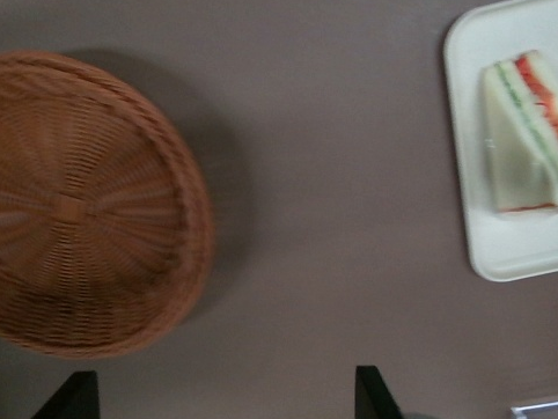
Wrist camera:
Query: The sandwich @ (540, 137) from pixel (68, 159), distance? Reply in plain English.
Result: The estimated distance from pixel (68, 159) to the sandwich @ (540, 137) is 0.435 metres.
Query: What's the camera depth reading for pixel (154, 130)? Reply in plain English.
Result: Looking through the camera, pixel (154, 130) is about 0.375 metres away.
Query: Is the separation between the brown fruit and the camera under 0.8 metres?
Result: No brown fruit in view, so I can't say.
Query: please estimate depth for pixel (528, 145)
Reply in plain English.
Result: From the lens, pixel (528, 145) is about 0.402 metres away.
